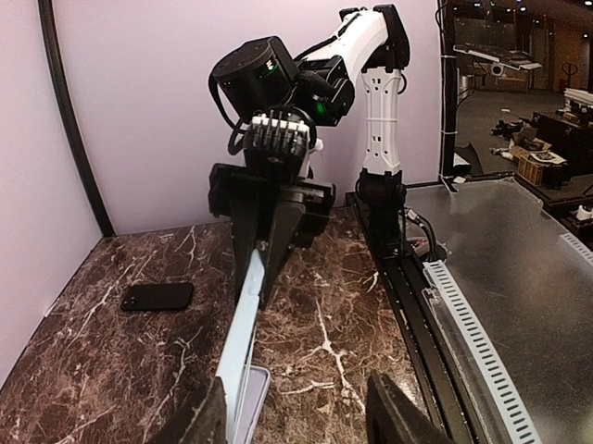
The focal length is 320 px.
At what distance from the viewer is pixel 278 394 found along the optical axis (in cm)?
37.3

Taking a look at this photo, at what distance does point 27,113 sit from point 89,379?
24.51 inches

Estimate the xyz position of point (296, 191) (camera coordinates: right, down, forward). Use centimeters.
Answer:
(0.6, -2.4, 24.1)

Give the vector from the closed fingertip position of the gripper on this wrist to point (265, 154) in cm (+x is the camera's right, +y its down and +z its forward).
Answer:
(-1.6, -9.2, 8.3)

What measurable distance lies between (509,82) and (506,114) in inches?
59.32

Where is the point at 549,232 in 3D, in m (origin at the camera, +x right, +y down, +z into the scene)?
(0.599, 0.022, 0.560)

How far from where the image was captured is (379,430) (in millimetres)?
73

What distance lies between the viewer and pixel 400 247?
23.44 inches

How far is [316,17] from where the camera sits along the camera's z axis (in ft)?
2.060

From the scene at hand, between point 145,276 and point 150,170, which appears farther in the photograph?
point 150,170

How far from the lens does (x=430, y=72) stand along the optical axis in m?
0.692

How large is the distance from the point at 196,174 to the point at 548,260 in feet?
2.831

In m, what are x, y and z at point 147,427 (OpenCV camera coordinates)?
(-0.187, 0.272, 0.333)

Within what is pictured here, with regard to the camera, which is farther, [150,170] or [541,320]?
[150,170]

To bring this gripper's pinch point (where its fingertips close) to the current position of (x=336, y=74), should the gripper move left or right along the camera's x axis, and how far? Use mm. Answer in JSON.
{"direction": "right", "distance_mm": 49}

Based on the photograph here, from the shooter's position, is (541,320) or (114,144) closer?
(541,320)

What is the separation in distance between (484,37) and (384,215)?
0.560 meters

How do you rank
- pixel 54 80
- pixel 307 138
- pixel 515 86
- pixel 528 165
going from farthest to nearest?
pixel 515 86 > pixel 528 165 > pixel 54 80 > pixel 307 138

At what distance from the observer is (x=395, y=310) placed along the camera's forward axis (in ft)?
1.561

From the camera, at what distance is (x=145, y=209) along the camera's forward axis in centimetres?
87.3

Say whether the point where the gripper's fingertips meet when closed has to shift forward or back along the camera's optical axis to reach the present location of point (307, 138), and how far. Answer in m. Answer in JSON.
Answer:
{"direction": "forward", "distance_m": 0.083}

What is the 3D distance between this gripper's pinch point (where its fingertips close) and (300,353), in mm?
362

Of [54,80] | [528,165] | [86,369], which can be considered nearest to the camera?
[86,369]

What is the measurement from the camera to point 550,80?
14.121 ft

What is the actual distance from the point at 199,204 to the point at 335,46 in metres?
0.619

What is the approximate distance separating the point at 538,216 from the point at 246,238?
75.8cm

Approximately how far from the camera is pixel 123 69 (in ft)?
2.205
